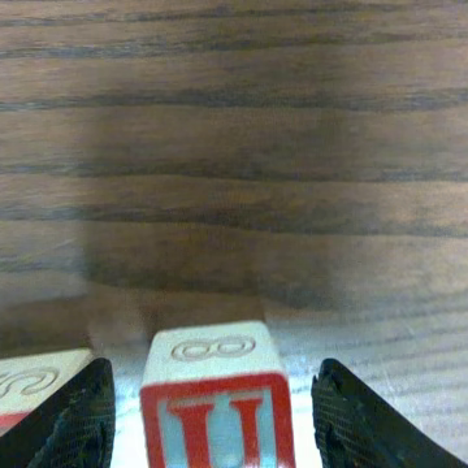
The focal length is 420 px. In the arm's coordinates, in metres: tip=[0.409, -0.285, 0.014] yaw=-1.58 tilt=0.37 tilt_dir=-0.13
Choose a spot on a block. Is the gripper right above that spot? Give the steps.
Block: pixel (215, 384)
Spot straight below the gripper: (207, 383)
Error right in the picture: about 0.002 m
Error up in the picture: about 0.005 m
Picture right, in the arm's axes = (cos(yaw), sin(yaw)) = (cos(-1.58), sin(-1.58)) = (-0.009, -1.000)
Picture up, in the arm's axes = (-sin(yaw), cos(yaw)) = (1.000, -0.009)
Move = error right * picture right + error up * picture up = 0.002 * (-0.009, -1.000) + 0.005 * (1.000, -0.009) = (0.005, -0.002) m
New position = tip + move = (0.409, -0.285) + (0.005, -0.002) = (0.414, -0.287) m
Length of the move = sqrt(0.005^2 + (-0.002)^2) = 0.005 m
Lined up (within 0.02 m)? 0.005 < 0.02, so yes
